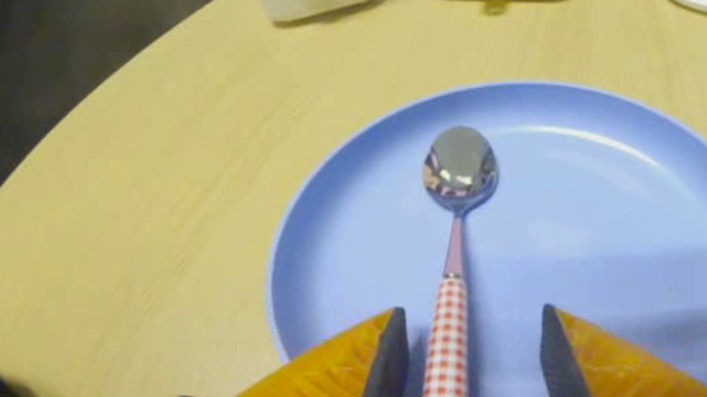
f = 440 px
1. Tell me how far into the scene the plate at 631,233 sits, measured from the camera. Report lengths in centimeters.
15.8 centimeters
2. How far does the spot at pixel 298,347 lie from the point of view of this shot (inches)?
6.2 inches
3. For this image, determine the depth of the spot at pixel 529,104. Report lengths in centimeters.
21.1 centimeters
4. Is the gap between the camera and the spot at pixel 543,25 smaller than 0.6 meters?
yes
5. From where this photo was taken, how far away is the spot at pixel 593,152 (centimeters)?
19.1 centimeters
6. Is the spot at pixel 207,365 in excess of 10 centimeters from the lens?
yes
